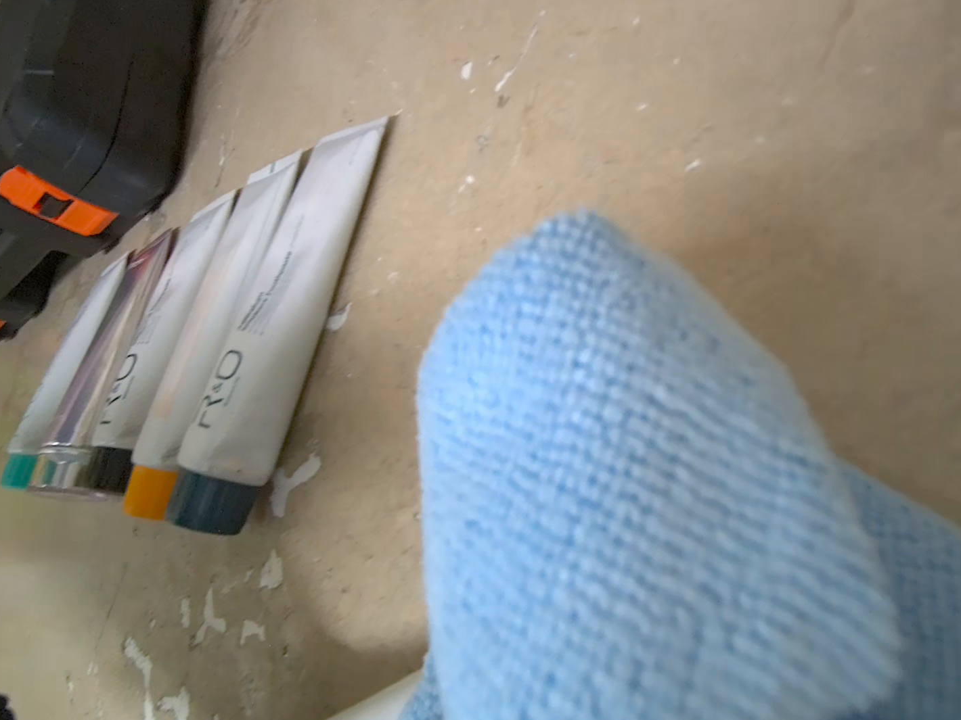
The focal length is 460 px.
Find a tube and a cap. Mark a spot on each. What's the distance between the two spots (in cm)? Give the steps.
Tube: pixel (233, 440), depth ≈ 16.7 cm
Cap: pixel (210, 504), depth ≈ 16.6 cm
Offset across the image ≈ 2.3 cm
Depth offset = 16.7 − 16.6 = 0.1 cm
Distance = √(offset across the image² + depth offset²) = √(2.3² + 0.1²) = 2.3 cm
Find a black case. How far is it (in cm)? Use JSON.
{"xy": [84, 68], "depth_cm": 26.7}
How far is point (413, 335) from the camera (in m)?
0.16
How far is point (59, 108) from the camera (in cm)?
25.6
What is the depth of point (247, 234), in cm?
21.6
